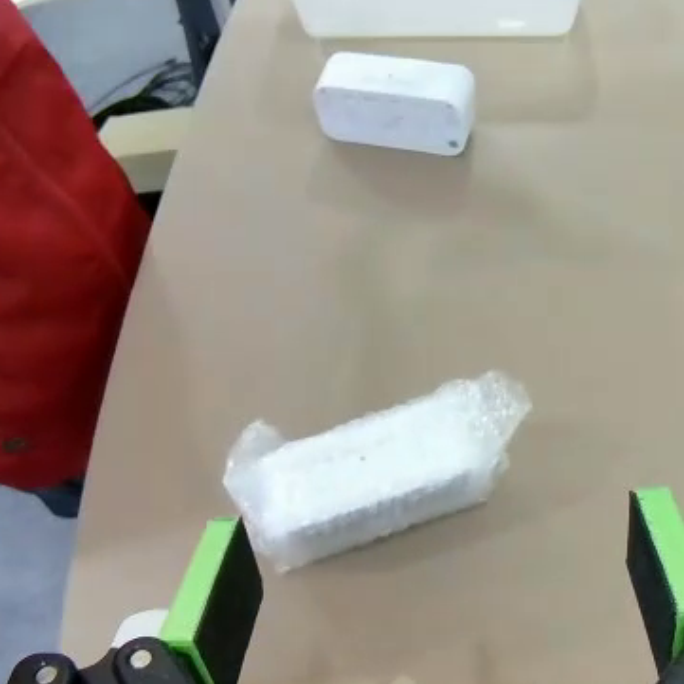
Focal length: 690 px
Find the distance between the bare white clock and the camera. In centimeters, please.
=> about 56.1 cm
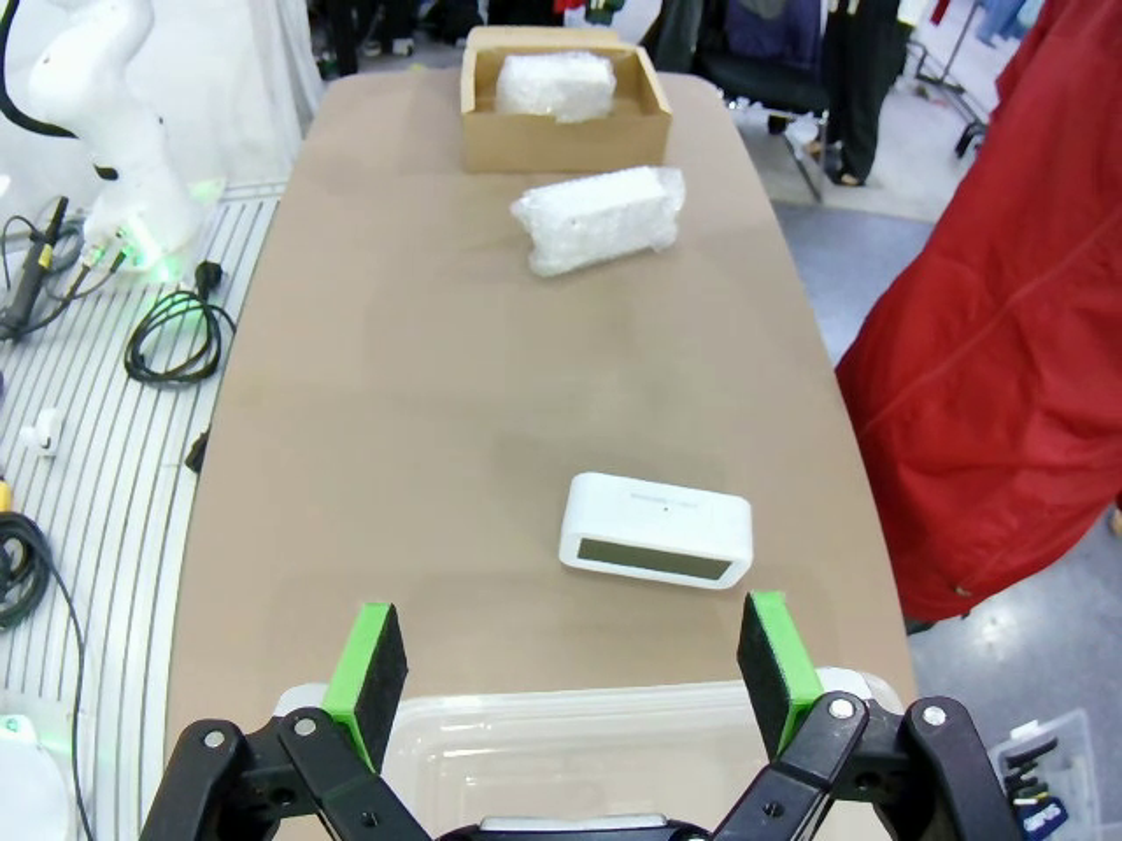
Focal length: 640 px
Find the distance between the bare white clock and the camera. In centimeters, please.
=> about 42.9 cm
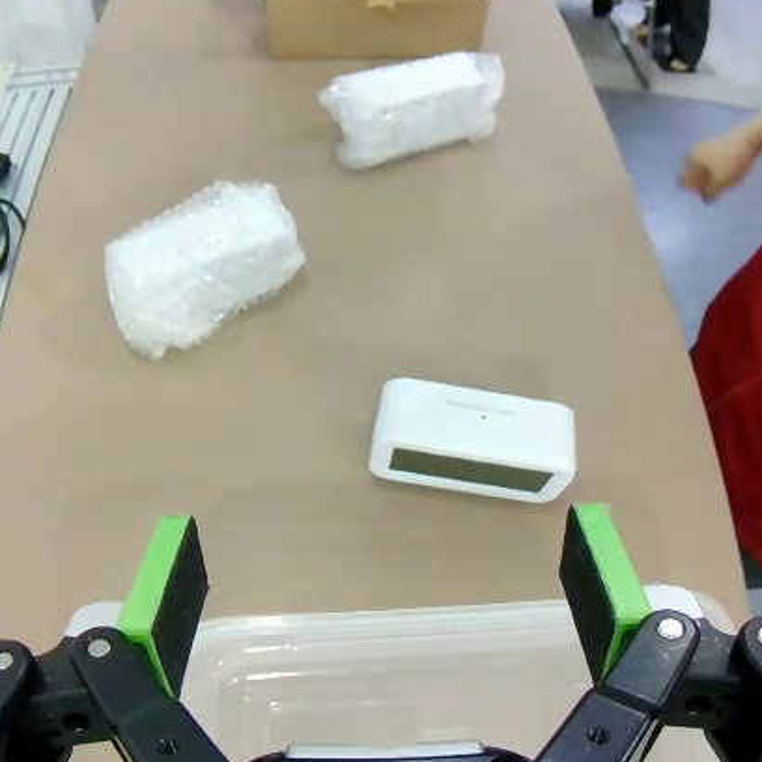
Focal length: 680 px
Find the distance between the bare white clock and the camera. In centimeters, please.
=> about 42.8 cm
